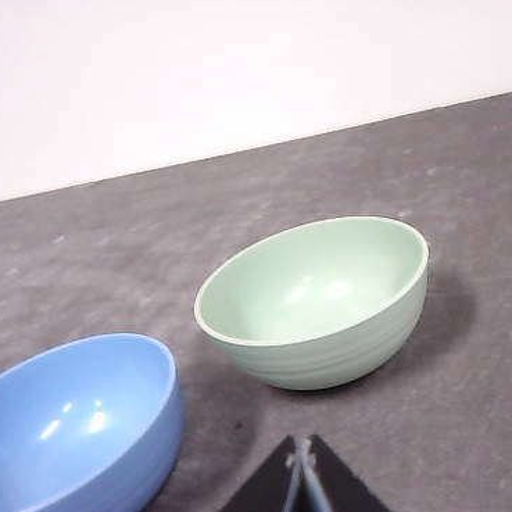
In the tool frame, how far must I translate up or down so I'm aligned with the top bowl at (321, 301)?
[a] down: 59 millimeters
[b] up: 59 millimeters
a
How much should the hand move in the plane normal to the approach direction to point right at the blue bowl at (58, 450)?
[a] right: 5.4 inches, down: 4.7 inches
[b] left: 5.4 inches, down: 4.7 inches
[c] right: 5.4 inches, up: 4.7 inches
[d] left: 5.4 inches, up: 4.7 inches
b
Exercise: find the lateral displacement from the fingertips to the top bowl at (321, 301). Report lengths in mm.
right: 13 millimeters
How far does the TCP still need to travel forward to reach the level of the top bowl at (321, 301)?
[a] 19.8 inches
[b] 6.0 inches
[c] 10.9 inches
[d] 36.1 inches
c
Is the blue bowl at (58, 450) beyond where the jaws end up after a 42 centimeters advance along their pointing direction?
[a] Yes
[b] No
b
